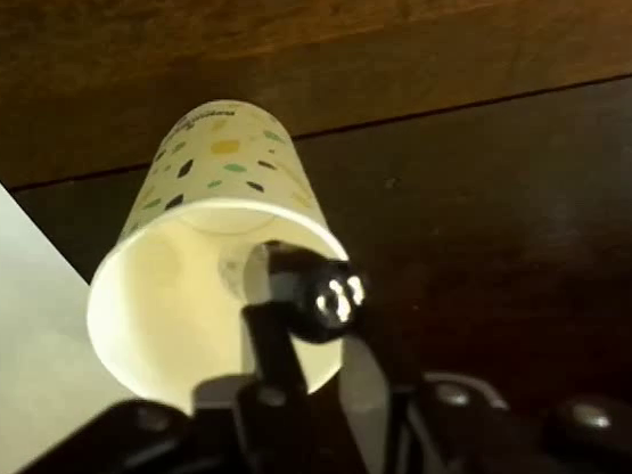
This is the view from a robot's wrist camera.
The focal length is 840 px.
**camera to the point at (84,154) distance pls
I need it in mm.**
360 mm

**Work out whether the point at (498,129) or the point at (196,287) is the more distant one.**
the point at (498,129)

**Is the gap between the camera and the point at (48,64) smaller than 700 mm? (yes/no)**
yes

**From where this photo was taken, how far away is the point at (553,65), in mm?**
358 mm

**What is the distance between the camera and the point at (256,27), in mm?**
339 mm

**Check: the point at (311,318) nearer than 83 mm to camera? (yes/no)**
no

**I want to know how far the point at (553,65) is from the point at (498,129). I need it in mm.**
32 mm

**The point at (84,154) is how far from the point at (311,318), in mm?**
229 mm

